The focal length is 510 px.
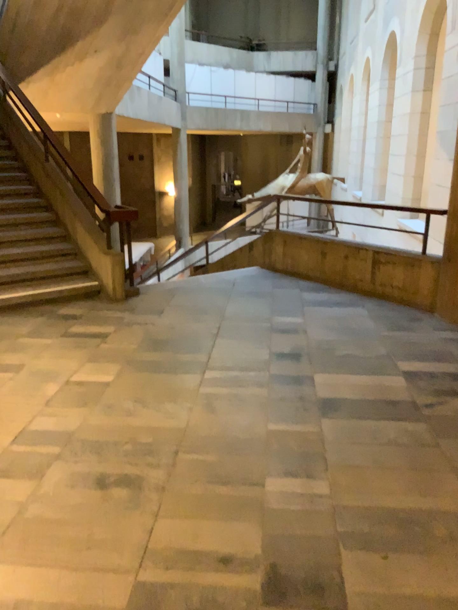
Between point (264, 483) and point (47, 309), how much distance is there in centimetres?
315

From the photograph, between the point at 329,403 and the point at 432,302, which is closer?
the point at 329,403

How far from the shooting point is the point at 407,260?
4996mm

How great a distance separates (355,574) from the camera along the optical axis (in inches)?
73.9

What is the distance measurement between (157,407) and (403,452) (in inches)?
55.4

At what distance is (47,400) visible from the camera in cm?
318

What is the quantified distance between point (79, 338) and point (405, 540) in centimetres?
295

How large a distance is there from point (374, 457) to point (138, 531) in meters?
1.23

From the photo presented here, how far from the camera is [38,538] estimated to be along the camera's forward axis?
2051 mm

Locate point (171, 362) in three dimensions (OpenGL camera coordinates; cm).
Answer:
(-41, -47, -374)

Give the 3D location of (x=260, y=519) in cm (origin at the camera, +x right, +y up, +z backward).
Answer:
(13, -93, -214)

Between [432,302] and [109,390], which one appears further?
[432,302]

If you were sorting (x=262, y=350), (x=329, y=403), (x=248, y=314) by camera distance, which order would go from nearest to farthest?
(x=329, y=403) < (x=262, y=350) < (x=248, y=314)

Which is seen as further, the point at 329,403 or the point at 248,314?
the point at 248,314

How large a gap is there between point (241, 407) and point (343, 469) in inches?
30.7

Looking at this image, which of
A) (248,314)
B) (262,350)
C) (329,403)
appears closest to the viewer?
(329,403)

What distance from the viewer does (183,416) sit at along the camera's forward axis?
296 cm

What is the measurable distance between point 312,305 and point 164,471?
2789 mm

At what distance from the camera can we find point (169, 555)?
1962mm

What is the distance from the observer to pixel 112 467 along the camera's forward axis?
2.51 m

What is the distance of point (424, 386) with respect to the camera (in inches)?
132

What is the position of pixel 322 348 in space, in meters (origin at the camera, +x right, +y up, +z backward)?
(0.73, -0.39, -3.97)

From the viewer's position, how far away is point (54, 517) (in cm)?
217
